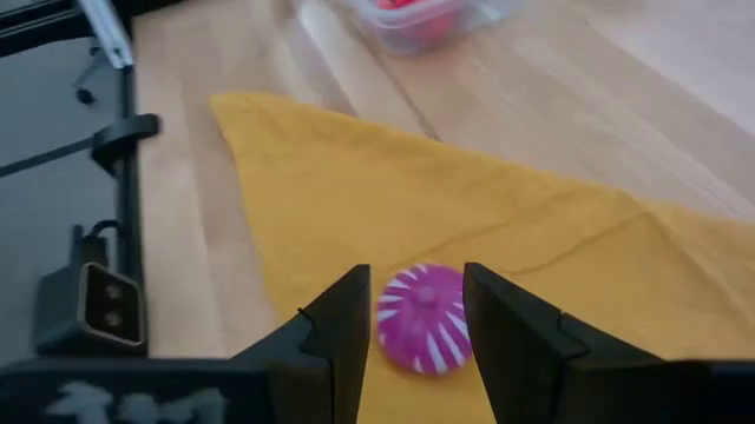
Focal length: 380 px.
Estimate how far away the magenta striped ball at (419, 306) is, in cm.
17.9
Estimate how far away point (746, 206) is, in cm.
23.5
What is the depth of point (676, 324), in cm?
19.4
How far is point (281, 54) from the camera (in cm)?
38.7
